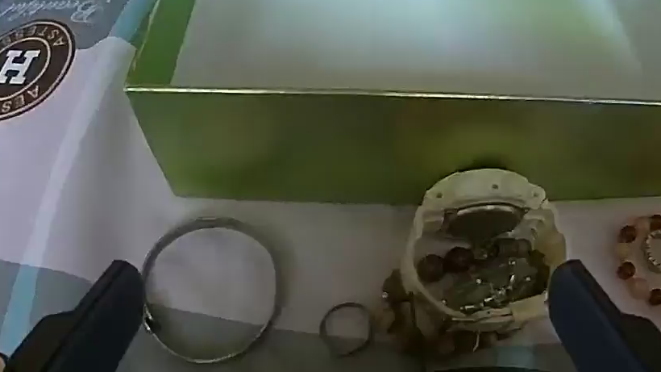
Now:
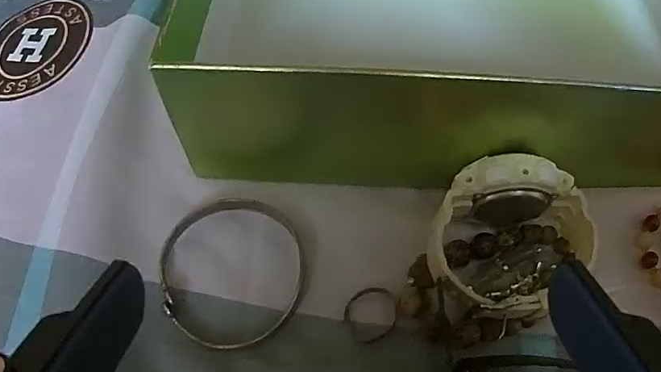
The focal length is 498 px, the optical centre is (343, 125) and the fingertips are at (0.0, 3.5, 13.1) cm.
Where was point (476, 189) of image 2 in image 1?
[447, 204]
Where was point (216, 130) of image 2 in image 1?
[193, 150]
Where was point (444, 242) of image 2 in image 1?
[417, 257]
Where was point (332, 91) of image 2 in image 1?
[305, 111]
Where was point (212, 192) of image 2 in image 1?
[190, 210]
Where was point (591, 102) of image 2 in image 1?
[564, 116]
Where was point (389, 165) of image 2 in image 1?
[362, 182]
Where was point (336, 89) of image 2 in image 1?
[309, 110]
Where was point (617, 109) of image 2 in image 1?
[591, 121]
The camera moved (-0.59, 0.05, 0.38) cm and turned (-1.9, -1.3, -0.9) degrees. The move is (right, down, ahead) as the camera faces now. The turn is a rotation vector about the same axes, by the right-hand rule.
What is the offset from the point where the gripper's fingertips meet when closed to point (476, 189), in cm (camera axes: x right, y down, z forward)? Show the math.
Match in image 1: (447, 204)
Lens distortion: too large to triangulate
Depth ≈ 17.2 cm
Right of the camera = (x − centre x) × depth ÷ focal length = (476 − 343) × 17.2 ÷ 498 = 4.6 cm
Down from the camera = (y − centre y) × depth ÷ focal length = (189 − 125) × 17.2 ÷ 498 = 2.2 cm
Offset = (right, down, depth) − fingertips = (4.6, 2.2, 17.2) − (0.0, 3.5, 13.1) = (4.6, -1.3, 4.1) cm
Would the fingertips close on that exact spot? no
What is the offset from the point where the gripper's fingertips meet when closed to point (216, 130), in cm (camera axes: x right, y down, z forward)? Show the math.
Match in image 1: (193, 150)
Lens distortion: too large to triangulate
Depth ≈ 17.4 cm
Right of the camera ≈ -4.6 cm
Down from the camera ≈ 0.2 cm
Offset = (right, down, depth) − fingertips = (-4.6, 0.2, 17.4) − (0.0, 3.5, 13.1) = (-4.6, -3.3, 4.3) cm
Would the fingertips close on that exact spot? no
